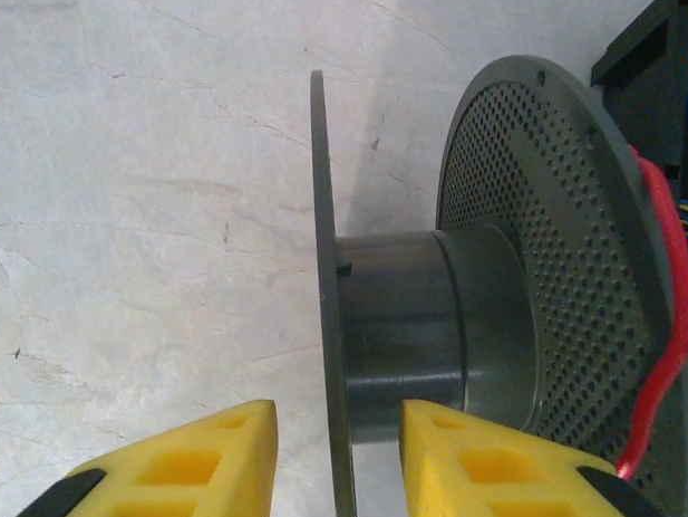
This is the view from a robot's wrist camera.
(1) Depth estimate for point (x=42, y=385), please.
(A) 42.1 centimeters
(B) 27.1 centimeters
Solution: (B)
(2) Depth estimate for the black spool near (x=408, y=313), please.
(A) 9.3 centimeters
(B) 4.2 centimeters
(C) 13.8 centimeters
(D) 6.2 centimeters
Solution: (C)
(3) Depth estimate for point (x=258, y=233), please.
(A) 12.3 centimeters
(B) 28.3 centimeters
(C) 18.6 centimeters
Solution: (B)
(4) Depth estimate for point (x=613, y=213), please.
(A) 9.9 centimeters
(B) 19.2 centimeters
(C) 72.5 centimeters
(D) 37.3 centimeters
Solution: (A)
(5) Depth estimate for point (x=88, y=415), please.
(A) 39.2 centimeters
(B) 57.1 centimeters
(C) 83.3 centimeters
(D) 26.9 centimeters
Solution: (D)
